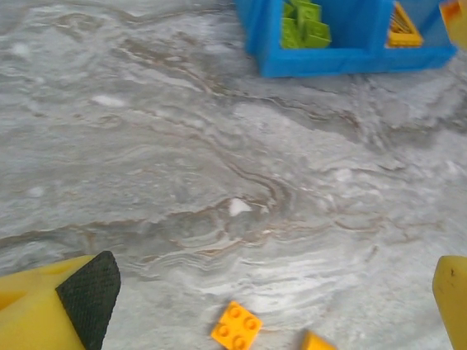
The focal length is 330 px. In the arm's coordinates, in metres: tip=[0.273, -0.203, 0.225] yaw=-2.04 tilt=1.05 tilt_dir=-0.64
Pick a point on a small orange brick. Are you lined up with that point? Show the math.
Small orange brick: at (237, 328)
Going straight down, the gripper lands at: (202, 331)
Offset right in the picture ≈ 0.026 m
Offset up in the picture ≈ 0.001 m
Picture right, in the arm's axes = (cos(yaw), sin(yaw)) = (cos(-2.04), sin(-2.04)) = (-0.452, -0.892)
Picture up, in the arm's axes = (-sin(yaw), cos(yaw)) = (0.892, -0.452)
Move = offset right · picture right + offset up · picture up = 0.026 · (-0.452, -0.892) + 0.001 · (0.892, -0.452) = (-0.011, -0.024) m
Goal = tip + move = (0.273, -0.203) + (-0.011, -0.024) = (0.262, -0.227) m
Distance to move = √((-0.011)² + (-0.024)²) = 0.026 m
Lined up (within 0.02 m)? 0.026 ≥ 0.02, so no
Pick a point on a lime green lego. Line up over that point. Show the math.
Lime green lego: at (316, 32)
Going straight down, the gripper lands at: (202, 331)
Offset right in the picture ≈ 0.108 m
Offset up in the picture ≈ 0.357 m
Picture right, in the arm's axes = (cos(yaw), sin(yaw)) = (cos(-2.04), sin(-2.04)) = (-0.452, -0.892)
Picture up, in the arm's axes = (-sin(yaw), cos(yaw)) = (0.892, -0.452)
Move = offset right · picture right + offset up · picture up = 0.108 · (-0.452, -0.892) + 0.357 · (0.892, -0.452) = (0.270, -0.258) m
Goal = tip + move = (0.273, -0.203) + (0.270, -0.258) = (0.543, -0.461) m
Distance to move = √(0.270² + (-0.258)²) = 0.373 m
Lined up before the move (within 0.02 m)? 0.373 ≥ 0.02, so no
